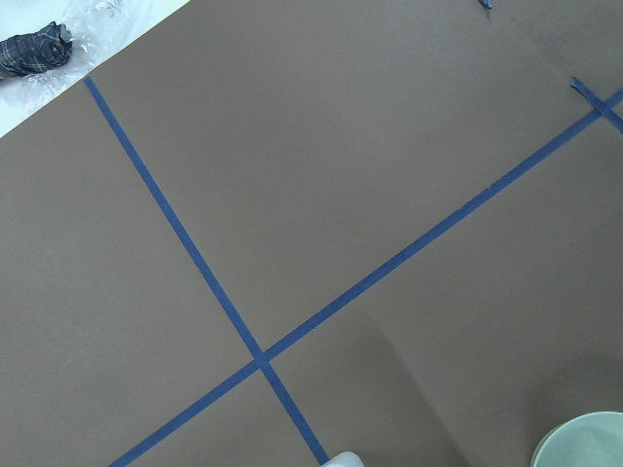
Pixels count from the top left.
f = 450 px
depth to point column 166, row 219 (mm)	469
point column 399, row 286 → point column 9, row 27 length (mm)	674
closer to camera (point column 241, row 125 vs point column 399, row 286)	point column 399, row 286
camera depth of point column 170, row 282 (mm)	452
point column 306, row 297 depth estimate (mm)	426
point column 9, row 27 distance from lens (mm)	656
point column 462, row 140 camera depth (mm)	438
